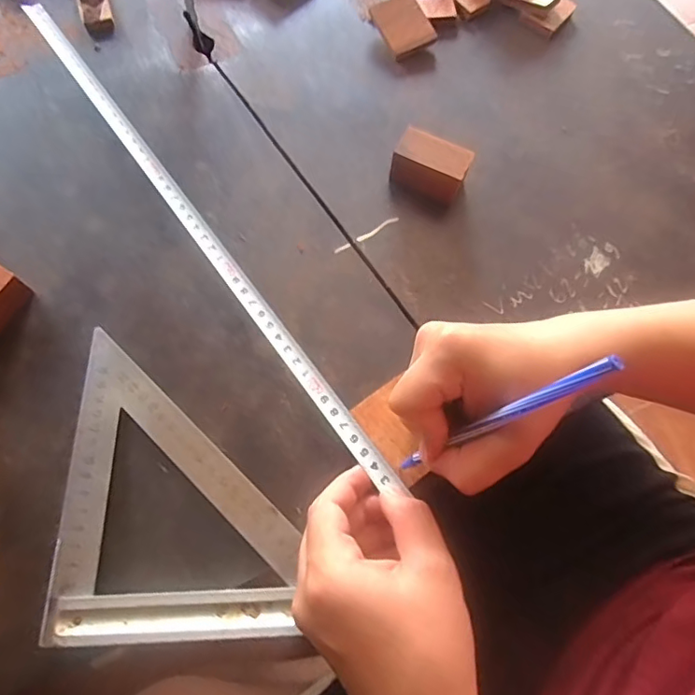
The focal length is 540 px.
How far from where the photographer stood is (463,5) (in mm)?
489

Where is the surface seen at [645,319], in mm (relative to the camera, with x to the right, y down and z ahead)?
(169, -17, 314)

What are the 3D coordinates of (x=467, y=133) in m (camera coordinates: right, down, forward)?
(0.101, -0.182, 0.446)

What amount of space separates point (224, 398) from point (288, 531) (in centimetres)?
9.5

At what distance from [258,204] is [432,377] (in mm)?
221

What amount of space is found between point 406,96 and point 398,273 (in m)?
0.175

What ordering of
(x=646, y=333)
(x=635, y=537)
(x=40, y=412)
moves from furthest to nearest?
(x=635, y=537), (x=40, y=412), (x=646, y=333)

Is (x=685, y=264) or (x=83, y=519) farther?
(x=685, y=264)

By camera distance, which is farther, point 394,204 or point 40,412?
point 394,204

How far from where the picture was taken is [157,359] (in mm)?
370

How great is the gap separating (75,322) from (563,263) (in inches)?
14.32

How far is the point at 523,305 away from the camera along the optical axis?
0.398 meters

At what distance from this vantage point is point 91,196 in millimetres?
407

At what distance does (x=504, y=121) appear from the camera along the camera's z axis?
1.479ft

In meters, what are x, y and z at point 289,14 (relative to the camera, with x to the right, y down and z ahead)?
(-0.056, -0.318, 0.487)

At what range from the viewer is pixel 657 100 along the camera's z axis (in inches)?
18.45

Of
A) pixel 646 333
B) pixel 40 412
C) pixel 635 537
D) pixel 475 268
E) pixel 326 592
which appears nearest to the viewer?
pixel 326 592

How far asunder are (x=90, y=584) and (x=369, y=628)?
17.0 cm

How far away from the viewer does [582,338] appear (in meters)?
0.299

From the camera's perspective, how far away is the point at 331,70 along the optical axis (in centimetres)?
46.7

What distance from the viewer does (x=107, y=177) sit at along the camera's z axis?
16.26 inches

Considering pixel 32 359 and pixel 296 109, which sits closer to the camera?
pixel 32 359

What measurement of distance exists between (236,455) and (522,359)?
0.188 m
